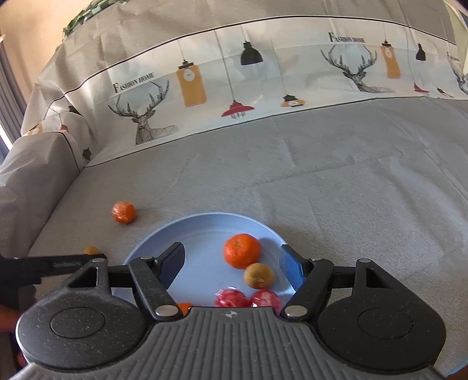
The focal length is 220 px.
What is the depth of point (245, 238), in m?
0.216
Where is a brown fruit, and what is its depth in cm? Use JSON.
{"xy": [259, 275], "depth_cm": 19.0}
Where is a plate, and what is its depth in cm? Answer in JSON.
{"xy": [199, 231], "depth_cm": 25.7}
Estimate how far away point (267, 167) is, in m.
0.334
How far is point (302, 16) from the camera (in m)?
0.409
